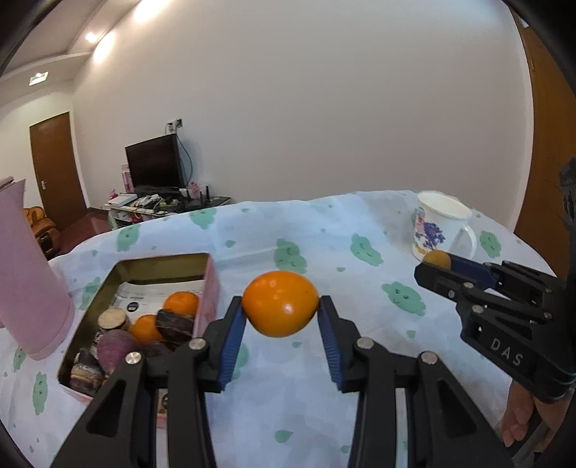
If someone meant to list the orange fruit at (280, 301) and the mug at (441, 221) from right to left but mistakenly went left to right, which would they name first, the orange fruit at (280, 301) or the mug?
the orange fruit

Which direction, right or left, should a viewer glance to move from the mug over to the orange fruit at (280, 301) in this picture?
left

If you scatter-plot the objects' pixel coordinates on matplotlib's default y-up axes without inverting them, which of the mug or the orange fruit at (280, 301) is plotted higher?
the orange fruit

